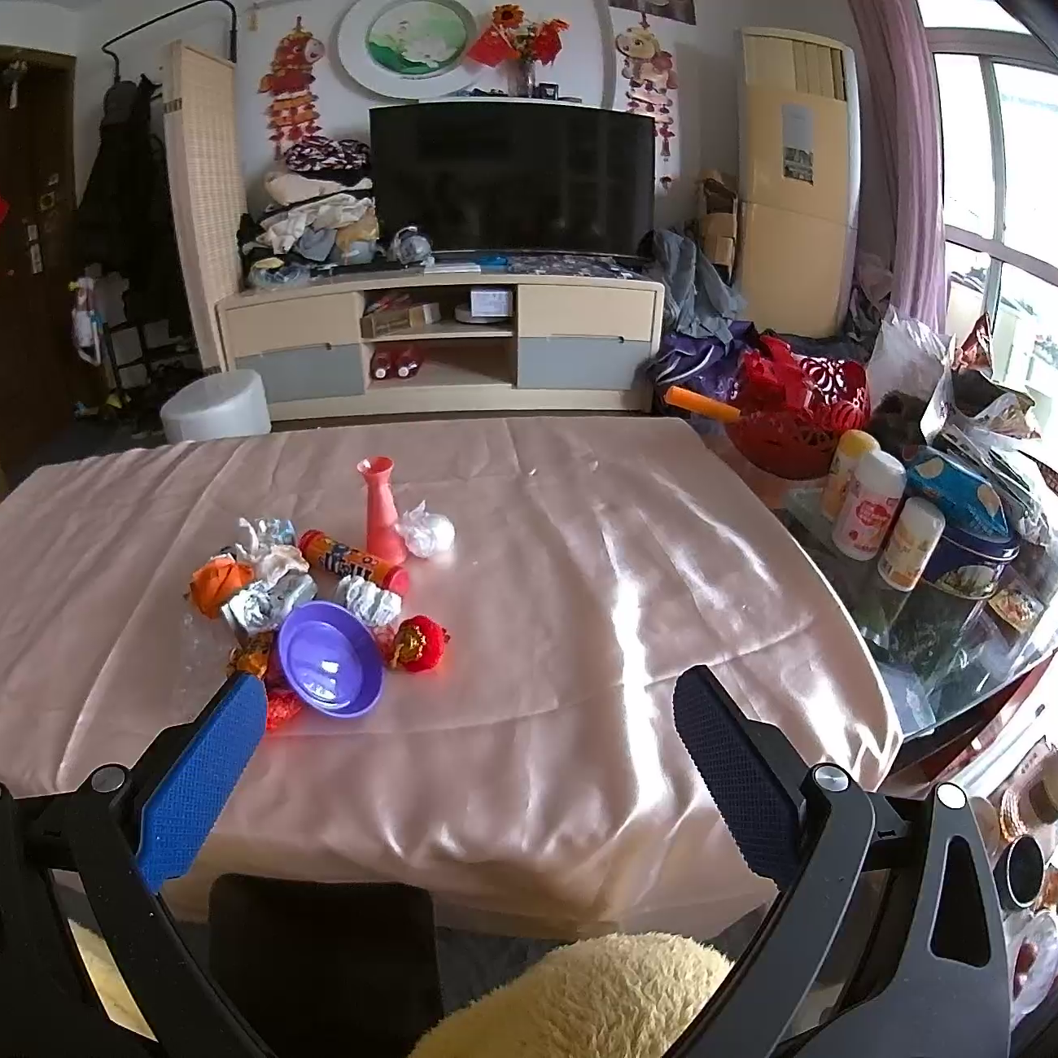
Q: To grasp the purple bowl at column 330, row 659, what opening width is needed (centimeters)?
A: 8 centimeters
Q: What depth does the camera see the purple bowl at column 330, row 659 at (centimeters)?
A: 31 centimeters
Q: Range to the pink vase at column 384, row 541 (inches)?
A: 16 inches
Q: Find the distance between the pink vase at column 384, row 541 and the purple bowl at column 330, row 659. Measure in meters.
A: 0.12 meters
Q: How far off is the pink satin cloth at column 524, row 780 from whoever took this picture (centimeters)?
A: 26 centimeters
